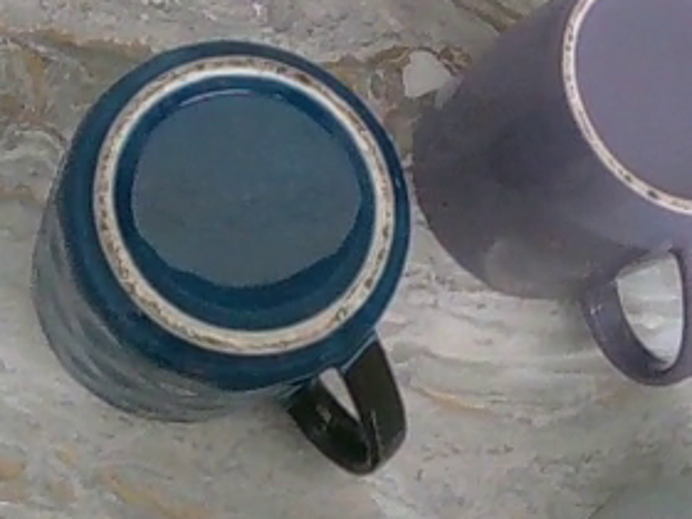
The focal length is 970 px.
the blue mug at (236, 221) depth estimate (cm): 21.7
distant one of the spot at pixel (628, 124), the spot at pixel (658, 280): spot at pixel (658, 280)
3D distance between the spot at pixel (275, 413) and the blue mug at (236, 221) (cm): 9.7
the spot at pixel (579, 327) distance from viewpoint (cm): 33.8
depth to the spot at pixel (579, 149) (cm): 25.3
